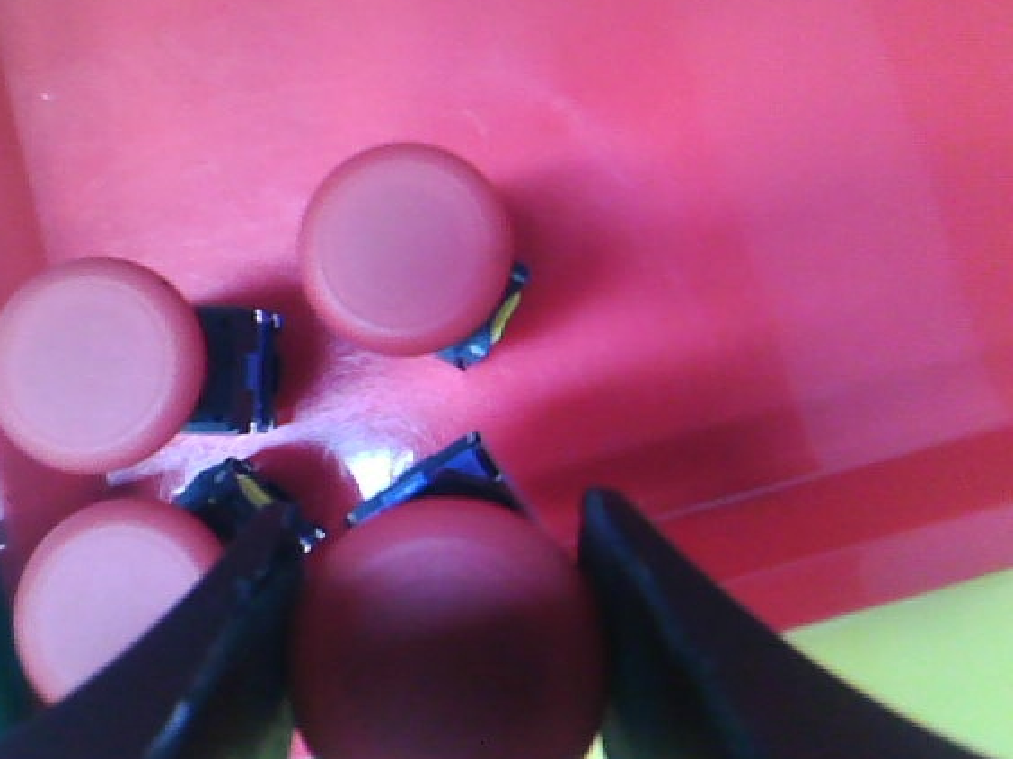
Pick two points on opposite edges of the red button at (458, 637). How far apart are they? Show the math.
Physical size ≈ 3.3 cm
Endpoints: (293, 637), (598, 637)
Size in the image = 598 - 293 = 305 px
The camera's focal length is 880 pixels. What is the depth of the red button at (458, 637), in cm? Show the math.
Distance = focal length × physical size / size in the image = 880 × 3.3 / 305 = 9.5 cm
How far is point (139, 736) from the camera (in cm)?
6.6
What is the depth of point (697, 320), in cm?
22.8
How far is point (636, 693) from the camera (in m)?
0.090
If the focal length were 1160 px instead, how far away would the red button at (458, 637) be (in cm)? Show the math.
Distance = focal length × physical size / size in the image = 1160 × 3.3 / 305 = 12.6 cm
